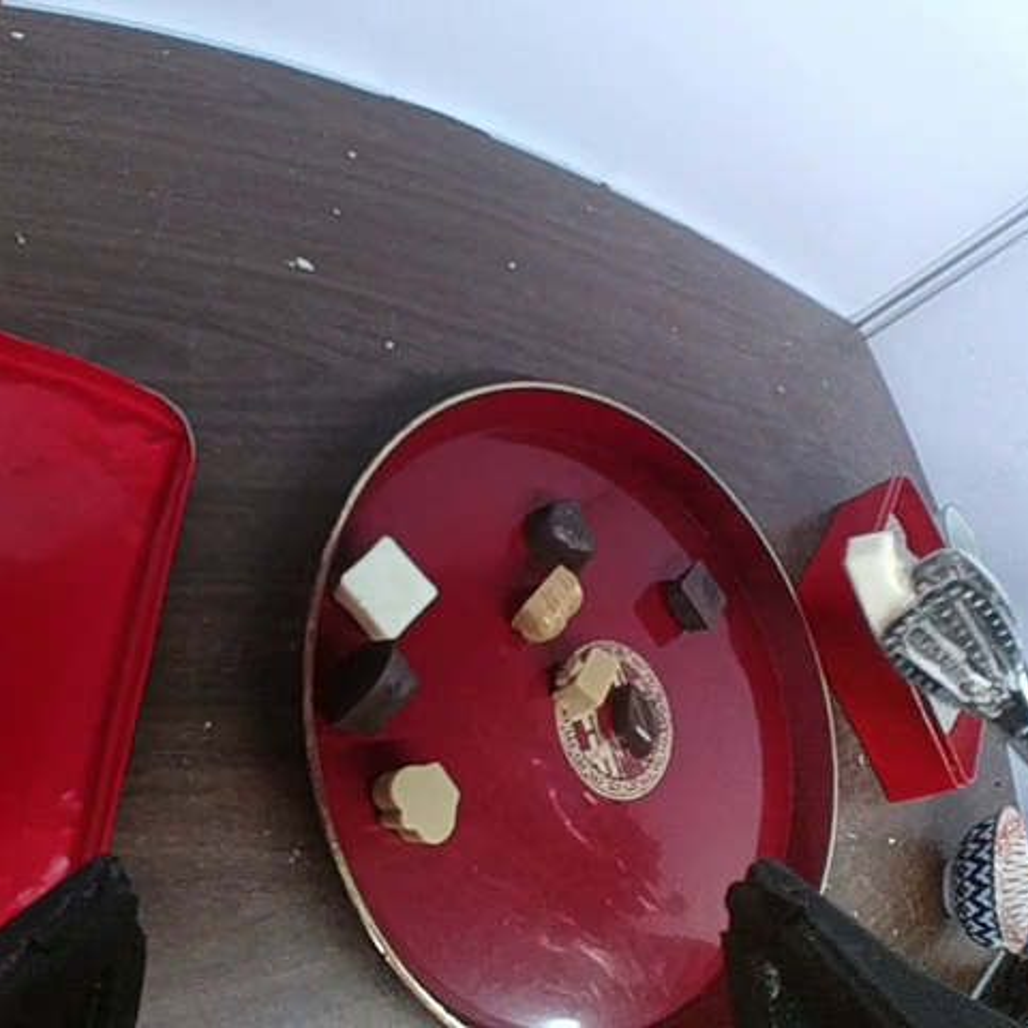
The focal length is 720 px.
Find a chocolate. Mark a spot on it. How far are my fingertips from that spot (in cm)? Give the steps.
Where the fingertips would meet: at (434, 908), depth ≈ 9.3 cm
Chocolate: at (560, 536), depth ≈ 29.8 cm
Ahead = object depth - fingertip depth = 29.8 - 9.3 = 20.5 cm
Right of the fingertips ≈ 5.5 cm
Down from the fingertips ≈ -5.3 cm
Distance = √(ahead² + right² + down²) = √(20.5² + 5.5² + (-5.3)²) = 21.9 cm
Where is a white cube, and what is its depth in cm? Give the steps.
Position in the image: (382, 590)
Opposite edges: (357, 561), (412, 621)
Size in the image = √((412 - 357)² + (621 - 561)²) = 81 px
Real size ≈ 2.8 cm
Depth = focal length · real size / size in the image = 720 · 2.8 / 81 = 24.9 cm
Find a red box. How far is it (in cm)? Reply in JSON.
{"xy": [919, 761], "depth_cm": 37.9}
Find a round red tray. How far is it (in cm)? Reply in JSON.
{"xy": [568, 909], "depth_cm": 24.8}
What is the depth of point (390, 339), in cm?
31.9
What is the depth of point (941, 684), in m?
0.21
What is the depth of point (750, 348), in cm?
53.3
